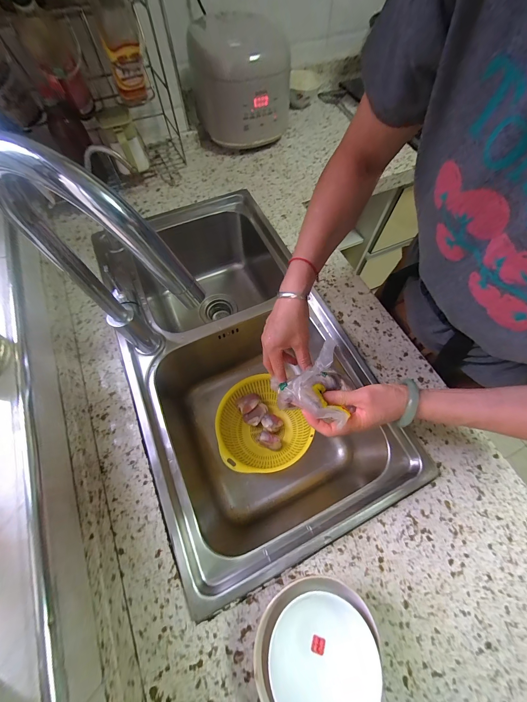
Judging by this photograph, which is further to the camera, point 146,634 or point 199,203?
point 199,203

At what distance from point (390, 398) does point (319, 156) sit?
0.75 meters

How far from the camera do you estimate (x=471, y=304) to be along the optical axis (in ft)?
0.91

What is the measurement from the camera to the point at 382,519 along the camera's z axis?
37.5 centimetres

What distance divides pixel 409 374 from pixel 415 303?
128mm

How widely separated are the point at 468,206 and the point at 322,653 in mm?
498

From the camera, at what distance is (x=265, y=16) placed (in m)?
0.80

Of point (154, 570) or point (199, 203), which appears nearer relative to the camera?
point (154, 570)

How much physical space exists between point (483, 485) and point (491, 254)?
362 mm

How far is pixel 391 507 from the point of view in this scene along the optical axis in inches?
14.99

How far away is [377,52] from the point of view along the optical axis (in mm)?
239

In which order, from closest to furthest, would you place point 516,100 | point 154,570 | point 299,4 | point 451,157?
point 516,100 → point 451,157 → point 154,570 → point 299,4

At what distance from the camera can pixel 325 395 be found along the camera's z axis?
37.0 cm

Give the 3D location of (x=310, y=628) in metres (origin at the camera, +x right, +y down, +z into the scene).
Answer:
(0.058, 0.340, 0.314)

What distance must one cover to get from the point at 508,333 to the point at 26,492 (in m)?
0.55

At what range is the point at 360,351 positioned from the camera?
485 millimetres

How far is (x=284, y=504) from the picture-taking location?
52.7 centimetres

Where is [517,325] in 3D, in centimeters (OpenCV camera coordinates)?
(23.9, -2.4, 24.1)

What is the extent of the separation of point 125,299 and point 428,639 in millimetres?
642

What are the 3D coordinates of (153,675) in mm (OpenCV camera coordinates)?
(-131, 388, 307)

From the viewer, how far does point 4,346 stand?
1.180ft

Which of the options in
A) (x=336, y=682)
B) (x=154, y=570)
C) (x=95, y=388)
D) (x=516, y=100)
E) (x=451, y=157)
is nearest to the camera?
(x=516, y=100)

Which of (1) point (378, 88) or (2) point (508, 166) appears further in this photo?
(1) point (378, 88)
